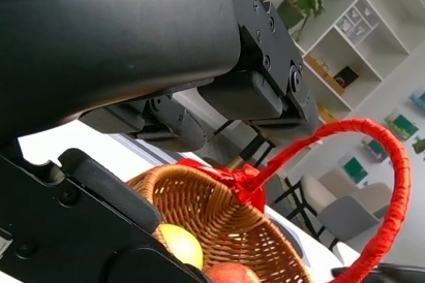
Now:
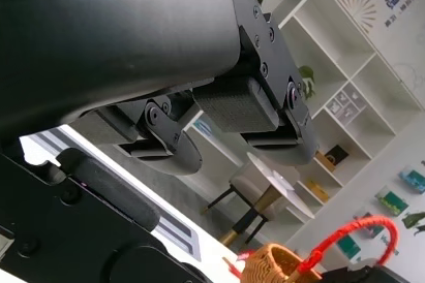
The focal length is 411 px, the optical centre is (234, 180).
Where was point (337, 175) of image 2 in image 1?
[346, 98]
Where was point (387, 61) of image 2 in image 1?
out of view
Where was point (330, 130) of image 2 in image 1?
[340, 50]
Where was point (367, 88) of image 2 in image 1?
[381, 3]
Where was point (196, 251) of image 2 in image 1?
hidden
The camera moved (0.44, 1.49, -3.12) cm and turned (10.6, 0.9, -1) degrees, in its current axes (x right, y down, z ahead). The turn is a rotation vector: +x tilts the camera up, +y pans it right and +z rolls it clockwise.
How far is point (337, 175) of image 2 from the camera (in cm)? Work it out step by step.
Match in image 1: (346, 98)
Lens distortion: small
Without the rotation = (346, 98) rotated by (-10.6, -0.9, 1) degrees = (338, 177)
Parallax in y = 177 - 175 = 2 px, too small to triangulate
Estimated depth: about 418.7 cm
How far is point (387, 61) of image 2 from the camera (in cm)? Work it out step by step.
Match in image 1: out of view, so can't triangulate
Estimated depth: about 362.9 cm
